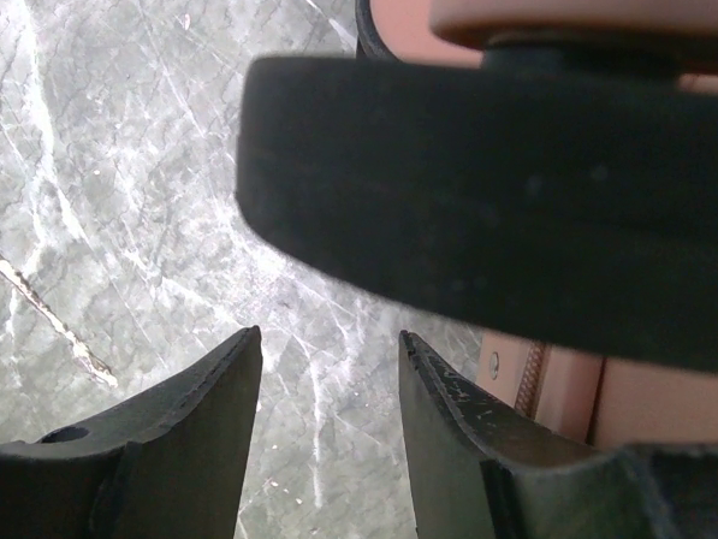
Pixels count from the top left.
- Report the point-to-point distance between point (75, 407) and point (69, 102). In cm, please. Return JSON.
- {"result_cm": 14.6}
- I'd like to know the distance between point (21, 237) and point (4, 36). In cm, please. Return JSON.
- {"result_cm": 8.3}
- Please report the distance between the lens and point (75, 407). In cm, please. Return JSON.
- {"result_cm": 25.4}
